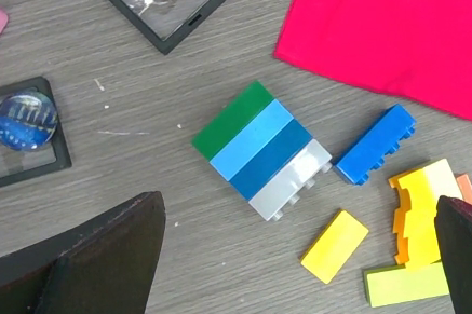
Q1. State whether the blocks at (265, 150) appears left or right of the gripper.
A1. Left.

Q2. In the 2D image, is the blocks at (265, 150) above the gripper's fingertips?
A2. Yes.

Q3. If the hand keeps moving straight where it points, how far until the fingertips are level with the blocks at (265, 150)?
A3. 12.3 centimetres.

